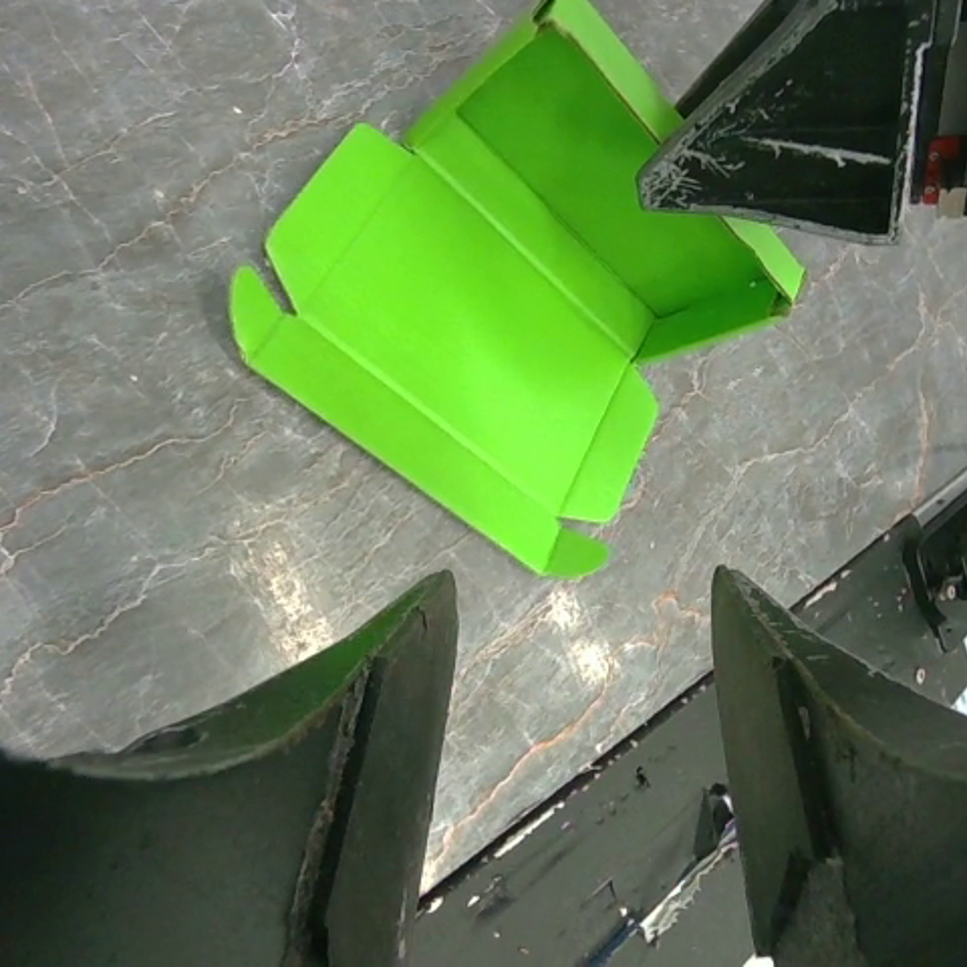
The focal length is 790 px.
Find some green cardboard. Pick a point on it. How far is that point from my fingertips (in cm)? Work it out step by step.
Where the fingertips would meet: pixel (580, 589), depth ~ 14.9 cm
Green cardboard: pixel (480, 277), depth ~ 29.0 cm
Forward = object depth - fingertip depth = 29.0 - 14.9 = 14.1 cm
Right of the fingertips ~ -3.9 cm
Down from the fingertips ~ -9.6 cm
Distance = sqrt(forward**2 + right**2 + down**2) = sqrt(14.1**2 + (-3.9)**2 + (-9.6)**2) = 17.5 cm
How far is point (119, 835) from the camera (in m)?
0.05
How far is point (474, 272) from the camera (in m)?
0.29
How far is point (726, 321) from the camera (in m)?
0.29
